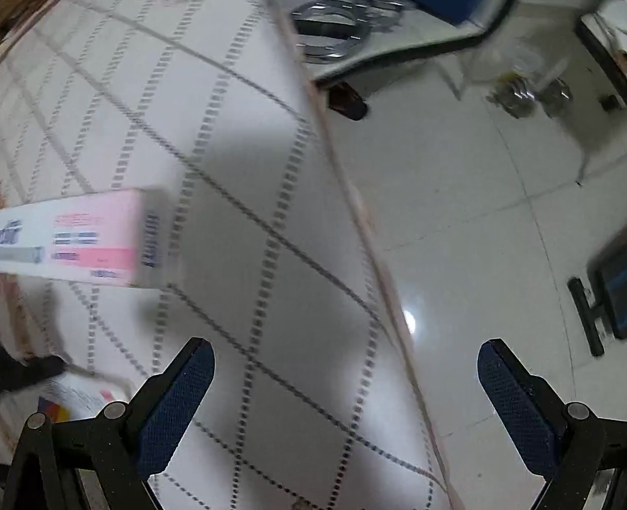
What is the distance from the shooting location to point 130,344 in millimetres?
157

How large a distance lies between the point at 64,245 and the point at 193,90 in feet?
0.391

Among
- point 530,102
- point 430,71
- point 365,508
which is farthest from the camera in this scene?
point 430,71

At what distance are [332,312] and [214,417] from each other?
3.42 inches

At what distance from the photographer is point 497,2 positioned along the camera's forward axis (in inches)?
13.35

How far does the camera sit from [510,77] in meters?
0.732

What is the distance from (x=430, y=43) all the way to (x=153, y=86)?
50.8 cm

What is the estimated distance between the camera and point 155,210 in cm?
15.7

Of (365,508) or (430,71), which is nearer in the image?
(365,508)

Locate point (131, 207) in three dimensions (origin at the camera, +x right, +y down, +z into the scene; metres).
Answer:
(-0.096, -0.024, 0.149)

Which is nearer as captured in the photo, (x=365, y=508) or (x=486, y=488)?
(x=365, y=508)

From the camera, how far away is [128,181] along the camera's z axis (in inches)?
6.38

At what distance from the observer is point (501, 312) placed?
2.641 feet

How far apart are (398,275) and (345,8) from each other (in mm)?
654

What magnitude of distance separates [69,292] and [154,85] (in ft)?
0.463

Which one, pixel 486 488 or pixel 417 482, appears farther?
pixel 486 488

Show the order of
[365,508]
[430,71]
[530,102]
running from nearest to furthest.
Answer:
[365,508] → [530,102] → [430,71]

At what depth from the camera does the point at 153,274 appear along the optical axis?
0.505ft

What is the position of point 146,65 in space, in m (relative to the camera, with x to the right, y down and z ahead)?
(-0.114, -0.124, 0.168)

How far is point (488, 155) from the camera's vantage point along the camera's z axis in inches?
33.04

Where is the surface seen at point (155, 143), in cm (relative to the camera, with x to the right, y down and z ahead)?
(-9.2, -6.3, 16.4)

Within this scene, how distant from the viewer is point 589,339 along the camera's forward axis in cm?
74.5

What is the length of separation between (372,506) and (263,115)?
232mm
